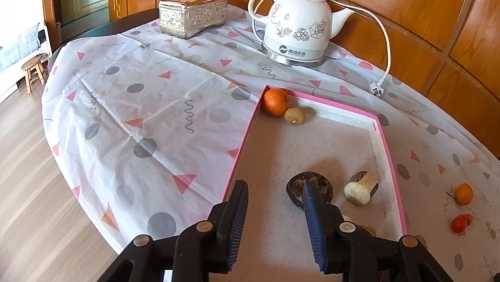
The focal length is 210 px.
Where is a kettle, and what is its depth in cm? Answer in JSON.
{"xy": [297, 27], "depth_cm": 38.2}
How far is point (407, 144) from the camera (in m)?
0.330
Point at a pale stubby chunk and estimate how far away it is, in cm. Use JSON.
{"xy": [360, 189], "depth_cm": 20.5}
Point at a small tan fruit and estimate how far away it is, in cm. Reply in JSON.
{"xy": [293, 117], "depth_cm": 28.0}
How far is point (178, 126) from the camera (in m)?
0.254
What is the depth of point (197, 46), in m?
0.426
